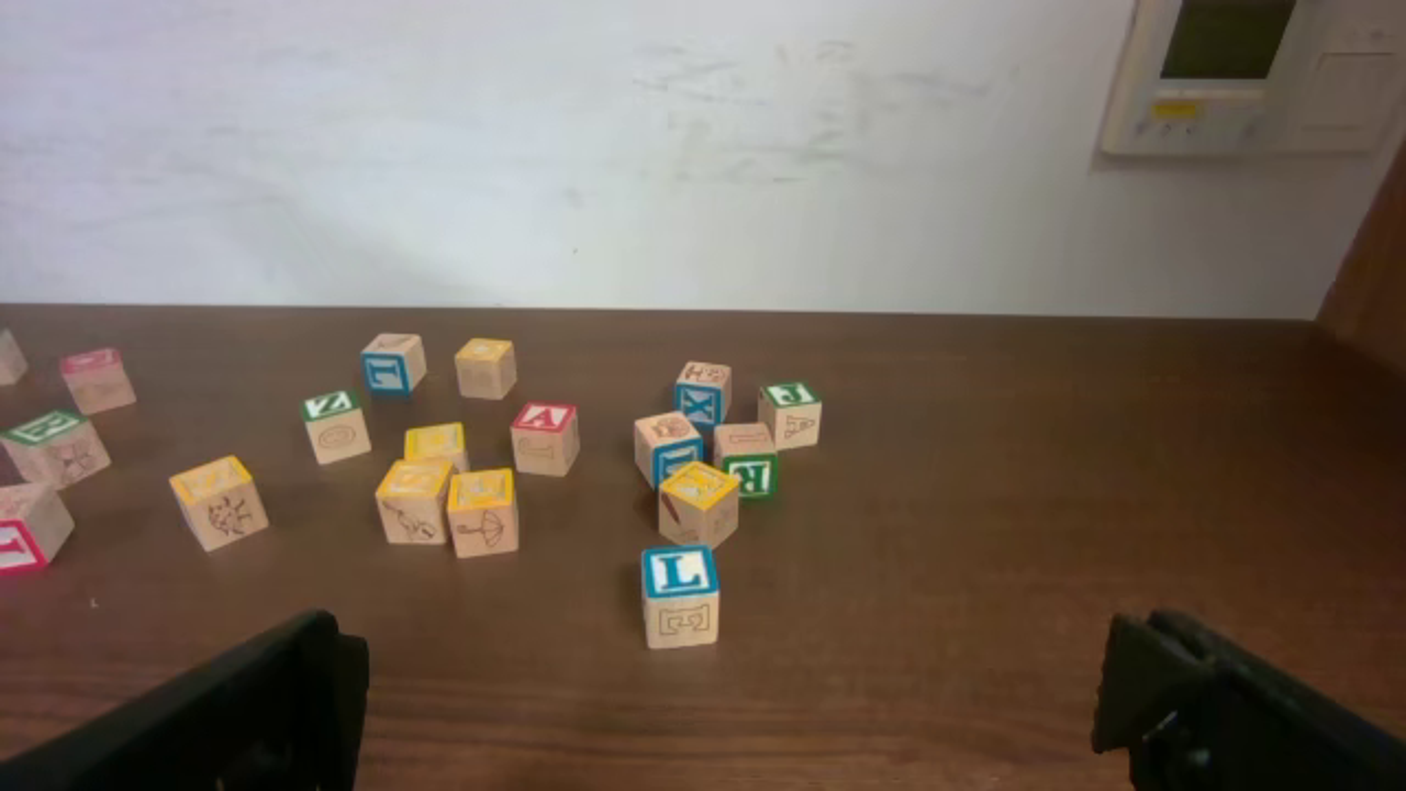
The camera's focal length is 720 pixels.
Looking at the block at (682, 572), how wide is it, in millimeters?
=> It's about 31 mm across.
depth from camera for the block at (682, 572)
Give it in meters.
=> The camera is 0.304 m from the block at (682, 572).
